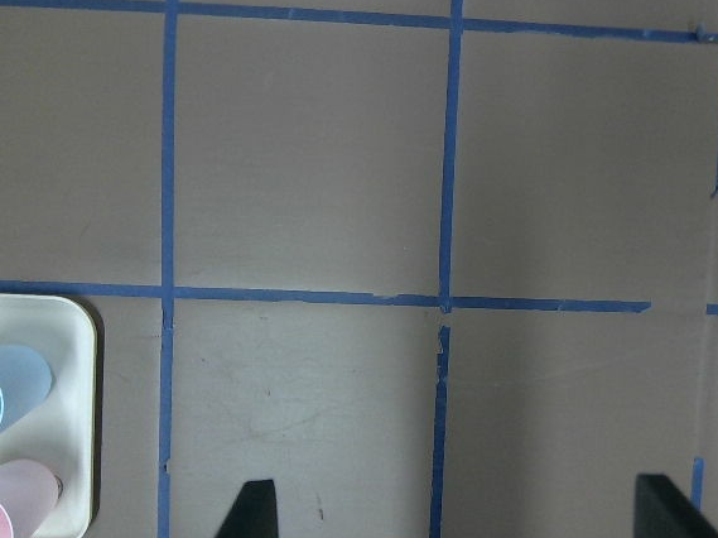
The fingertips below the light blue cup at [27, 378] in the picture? yes
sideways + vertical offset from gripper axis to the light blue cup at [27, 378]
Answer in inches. left by 12.4 in and down by 2.2 in
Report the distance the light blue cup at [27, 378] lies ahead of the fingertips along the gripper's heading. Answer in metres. about 0.295 m
